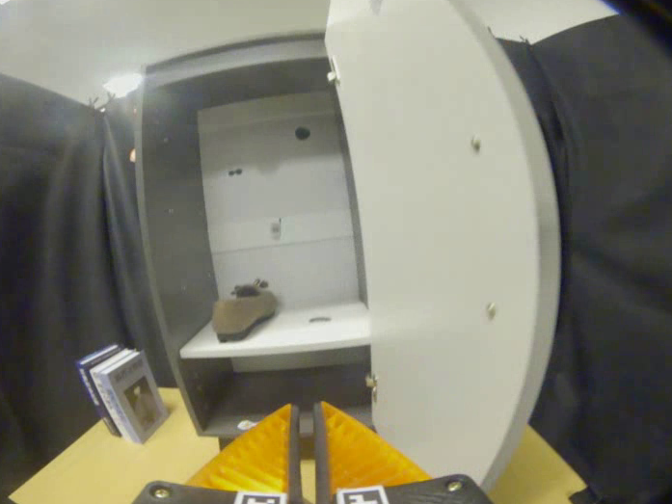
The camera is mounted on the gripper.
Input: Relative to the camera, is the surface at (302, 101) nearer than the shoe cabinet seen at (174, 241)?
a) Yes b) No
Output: b
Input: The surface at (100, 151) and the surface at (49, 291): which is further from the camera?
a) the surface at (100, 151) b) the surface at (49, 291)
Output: a
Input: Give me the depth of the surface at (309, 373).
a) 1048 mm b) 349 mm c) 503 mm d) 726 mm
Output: d
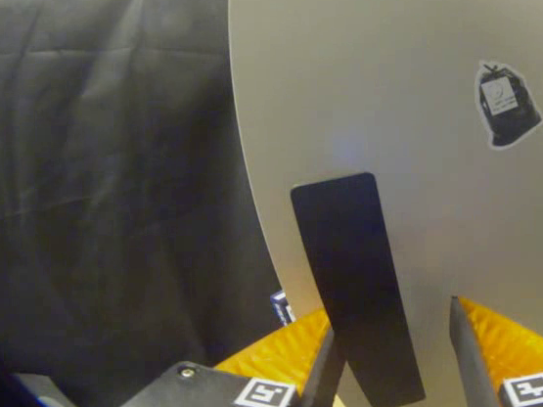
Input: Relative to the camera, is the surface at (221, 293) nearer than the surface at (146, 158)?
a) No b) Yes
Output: a
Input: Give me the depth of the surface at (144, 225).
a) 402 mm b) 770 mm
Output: b
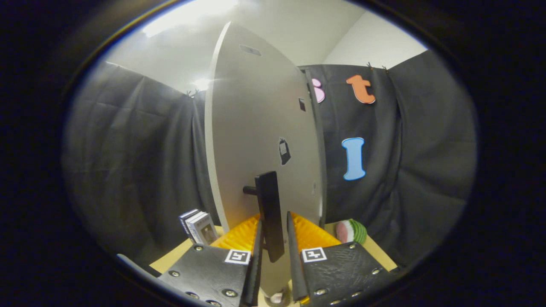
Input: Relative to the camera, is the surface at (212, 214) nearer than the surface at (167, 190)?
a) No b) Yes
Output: a
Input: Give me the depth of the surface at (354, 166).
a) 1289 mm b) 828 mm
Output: b
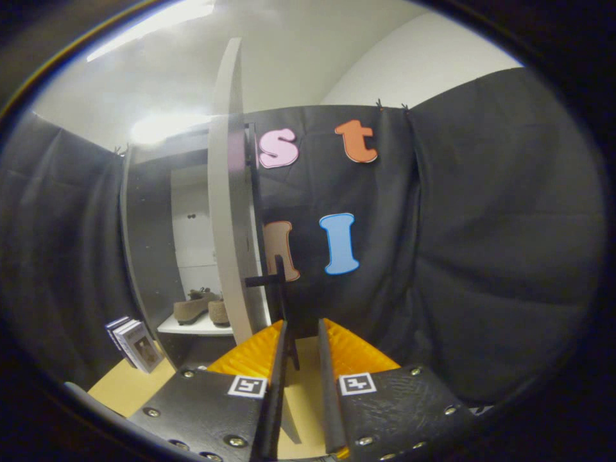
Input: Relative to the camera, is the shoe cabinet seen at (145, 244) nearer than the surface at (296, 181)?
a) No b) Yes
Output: b
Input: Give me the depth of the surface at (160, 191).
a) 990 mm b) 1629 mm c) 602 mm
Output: c
